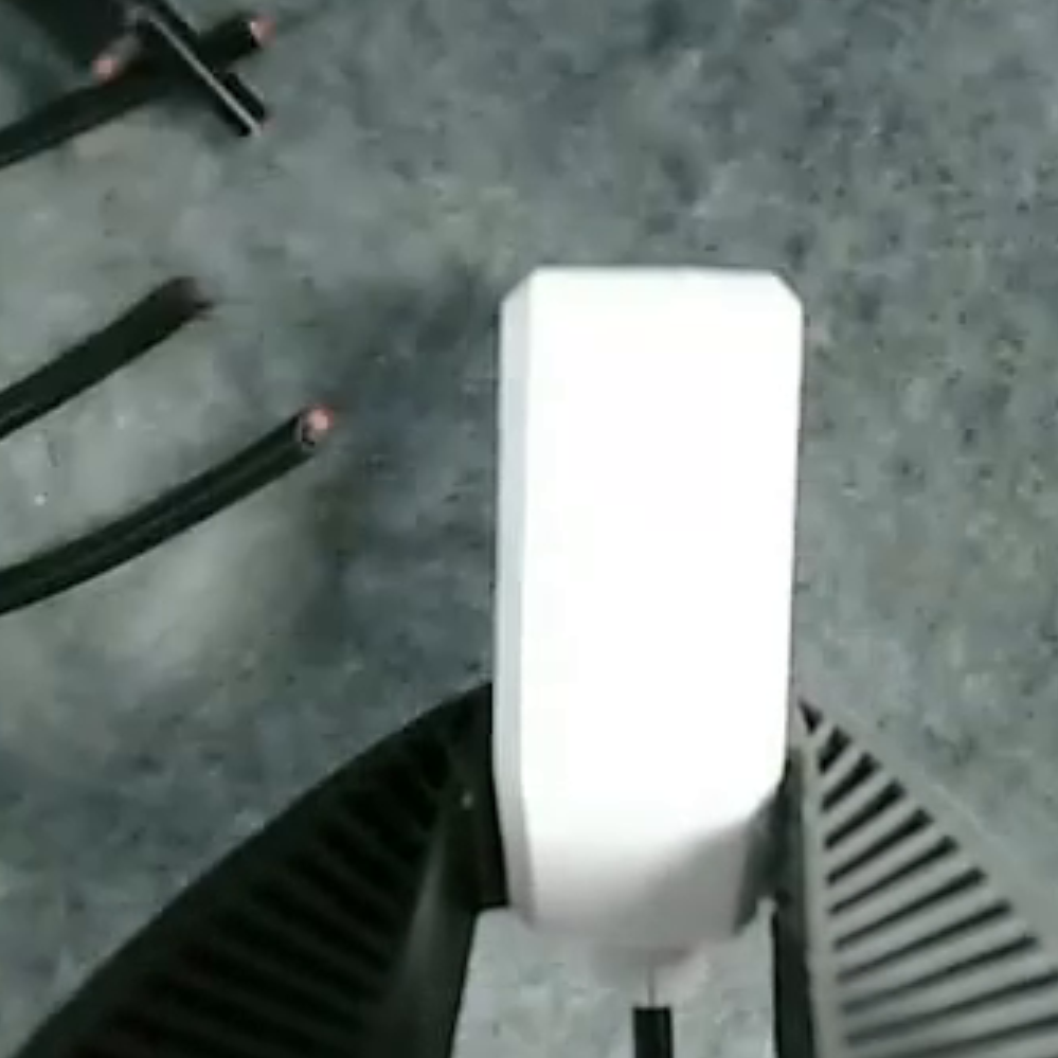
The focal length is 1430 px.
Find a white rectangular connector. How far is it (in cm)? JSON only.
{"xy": [652, 386], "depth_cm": 10.3}
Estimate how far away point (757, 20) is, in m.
0.13
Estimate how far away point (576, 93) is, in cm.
13.3
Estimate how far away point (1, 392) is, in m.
0.14
